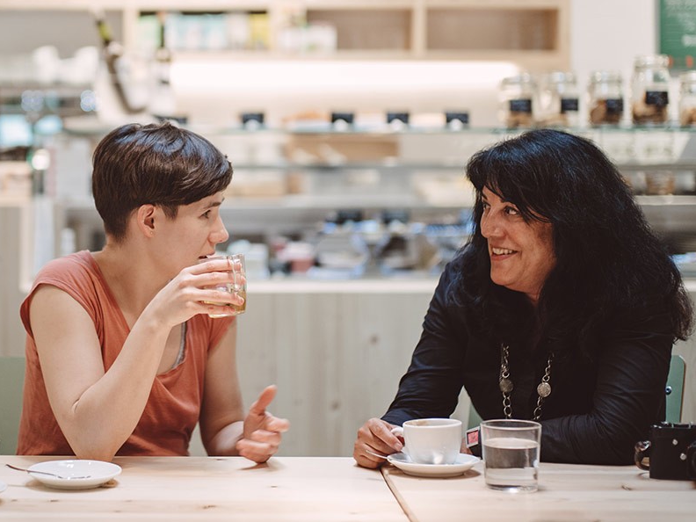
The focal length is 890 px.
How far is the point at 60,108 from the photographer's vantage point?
511cm

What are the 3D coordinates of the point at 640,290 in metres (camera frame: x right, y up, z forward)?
(0.56, -0.06, 1.71)

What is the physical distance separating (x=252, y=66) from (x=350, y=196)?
1093mm

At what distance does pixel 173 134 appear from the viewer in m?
1.69

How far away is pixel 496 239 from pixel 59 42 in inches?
164

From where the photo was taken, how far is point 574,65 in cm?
489

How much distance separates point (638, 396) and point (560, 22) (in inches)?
141

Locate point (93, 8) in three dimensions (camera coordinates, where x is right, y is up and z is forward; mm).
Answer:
(-1368, 1359, 4806)

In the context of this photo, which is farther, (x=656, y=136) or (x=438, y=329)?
(x=656, y=136)

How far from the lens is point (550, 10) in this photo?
490 cm

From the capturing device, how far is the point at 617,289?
1.72 metres

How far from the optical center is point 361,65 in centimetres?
497

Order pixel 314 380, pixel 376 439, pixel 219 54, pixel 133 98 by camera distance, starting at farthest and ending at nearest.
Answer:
pixel 219 54, pixel 133 98, pixel 314 380, pixel 376 439

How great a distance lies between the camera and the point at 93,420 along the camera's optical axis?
4.81 ft

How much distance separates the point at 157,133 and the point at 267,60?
320 centimetres

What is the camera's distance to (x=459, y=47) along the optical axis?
505 cm

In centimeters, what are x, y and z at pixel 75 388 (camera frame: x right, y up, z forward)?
(-46, -22, 150)

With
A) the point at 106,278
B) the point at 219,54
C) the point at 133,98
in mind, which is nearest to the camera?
the point at 106,278

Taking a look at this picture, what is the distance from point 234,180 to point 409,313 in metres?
1.80

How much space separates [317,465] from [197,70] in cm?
390

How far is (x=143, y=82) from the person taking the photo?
11.0 feet

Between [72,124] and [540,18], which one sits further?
[540,18]

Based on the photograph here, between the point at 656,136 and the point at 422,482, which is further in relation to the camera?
the point at 656,136
